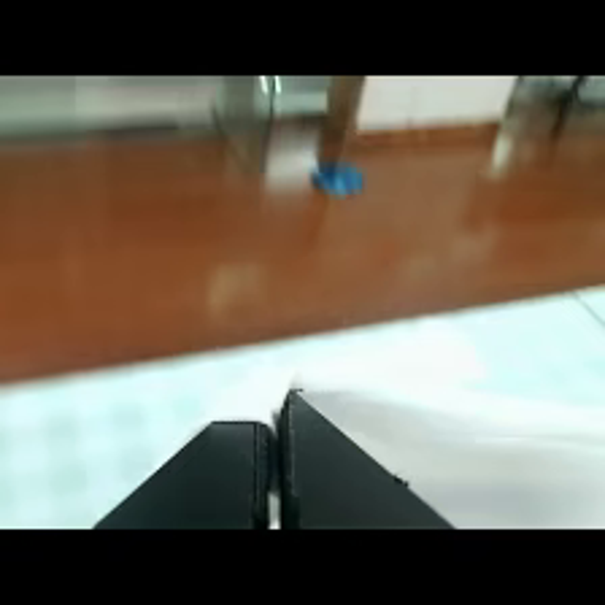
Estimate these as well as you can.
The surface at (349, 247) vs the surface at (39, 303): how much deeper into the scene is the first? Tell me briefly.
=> 21.2 cm.
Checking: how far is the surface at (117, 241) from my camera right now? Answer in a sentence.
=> It's roughly 112.3 cm from the lens.
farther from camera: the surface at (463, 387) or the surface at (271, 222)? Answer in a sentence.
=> The surface at (271, 222) is deeper.
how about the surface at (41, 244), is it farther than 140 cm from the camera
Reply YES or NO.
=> NO
